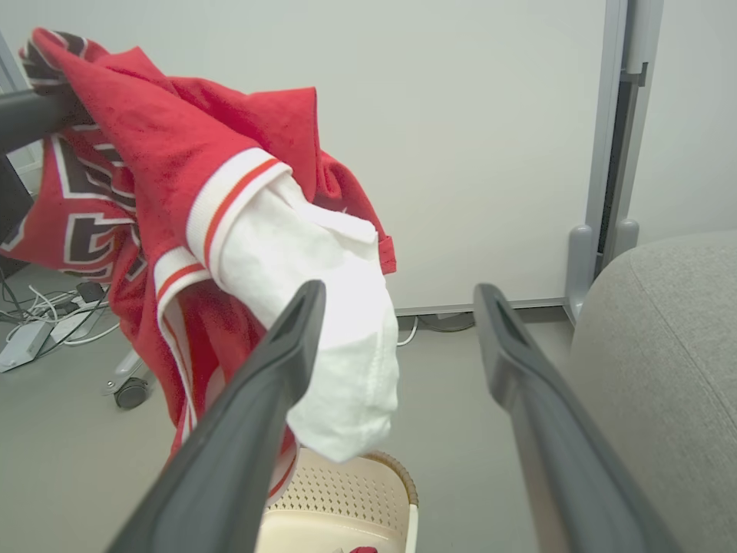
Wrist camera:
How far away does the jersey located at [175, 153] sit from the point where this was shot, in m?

0.134m.

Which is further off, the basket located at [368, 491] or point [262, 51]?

Point [262, 51].

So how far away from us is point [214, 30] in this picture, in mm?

573mm.

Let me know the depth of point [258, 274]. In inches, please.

5.4in.

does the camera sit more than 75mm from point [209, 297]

Yes.

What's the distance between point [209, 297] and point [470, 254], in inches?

24.0in.

